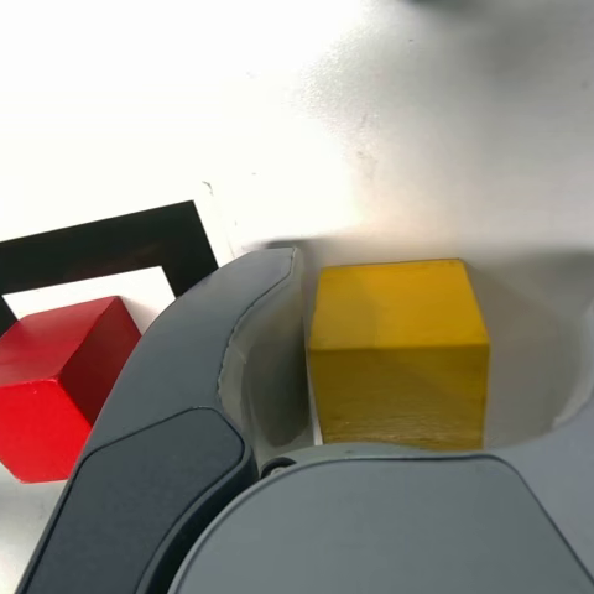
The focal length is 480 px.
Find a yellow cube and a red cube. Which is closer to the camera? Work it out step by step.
Yellow cube: pixel (400, 352), depth ≈ 10.6 cm
Red cube: pixel (42, 385), depth ≈ 12.6 cm
Comparison: 10.6 < 12.6
Closer: yellow cube
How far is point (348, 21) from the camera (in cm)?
10.8
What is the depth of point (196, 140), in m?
0.127
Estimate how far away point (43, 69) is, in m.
0.122
